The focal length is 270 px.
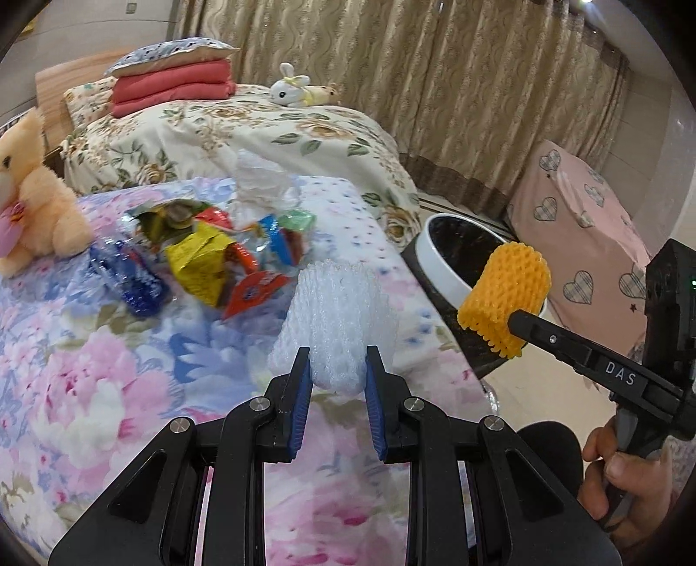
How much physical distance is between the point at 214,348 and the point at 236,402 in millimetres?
48

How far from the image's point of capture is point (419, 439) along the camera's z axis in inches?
2.47

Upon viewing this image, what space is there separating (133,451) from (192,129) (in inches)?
33.38

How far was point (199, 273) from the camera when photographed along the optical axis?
0.631ft

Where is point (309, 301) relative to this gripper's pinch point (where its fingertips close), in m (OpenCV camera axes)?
(-0.013, -0.027, 0.002)

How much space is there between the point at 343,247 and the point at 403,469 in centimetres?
23.9

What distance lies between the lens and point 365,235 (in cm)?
33.9

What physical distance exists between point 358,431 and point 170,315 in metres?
0.176

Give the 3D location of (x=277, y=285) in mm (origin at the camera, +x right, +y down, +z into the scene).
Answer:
(-46, 0, 210)

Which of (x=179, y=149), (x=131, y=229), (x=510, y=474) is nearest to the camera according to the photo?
(x=510, y=474)

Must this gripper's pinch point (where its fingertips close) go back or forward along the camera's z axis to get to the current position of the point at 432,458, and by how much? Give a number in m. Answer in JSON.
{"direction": "back", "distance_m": 0.078}

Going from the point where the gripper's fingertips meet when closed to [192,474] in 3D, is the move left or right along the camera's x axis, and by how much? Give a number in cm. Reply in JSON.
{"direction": "left", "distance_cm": 3.8}

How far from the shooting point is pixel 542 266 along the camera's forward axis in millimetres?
159

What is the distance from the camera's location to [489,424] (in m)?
0.063

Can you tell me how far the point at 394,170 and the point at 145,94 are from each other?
1068mm

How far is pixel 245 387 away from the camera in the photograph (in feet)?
0.561

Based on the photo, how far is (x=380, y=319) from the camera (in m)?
0.137

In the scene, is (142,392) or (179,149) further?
(179,149)

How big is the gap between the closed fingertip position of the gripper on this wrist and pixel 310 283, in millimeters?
39

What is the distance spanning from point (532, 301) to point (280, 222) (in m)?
0.225

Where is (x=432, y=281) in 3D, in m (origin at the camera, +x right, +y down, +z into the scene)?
(0.106, -0.005, 0.279)

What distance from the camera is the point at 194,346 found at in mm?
184

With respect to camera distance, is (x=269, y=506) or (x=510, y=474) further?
(x=269, y=506)

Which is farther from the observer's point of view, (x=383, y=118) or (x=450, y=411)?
(x=383, y=118)

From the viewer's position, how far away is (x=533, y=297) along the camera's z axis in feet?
0.513

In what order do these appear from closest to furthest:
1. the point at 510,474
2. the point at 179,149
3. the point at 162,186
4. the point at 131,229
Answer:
1. the point at 510,474
2. the point at 131,229
3. the point at 162,186
4. the point at 179,149

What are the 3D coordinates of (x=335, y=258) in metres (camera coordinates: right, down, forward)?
(0.000, -0.030, 0.293)
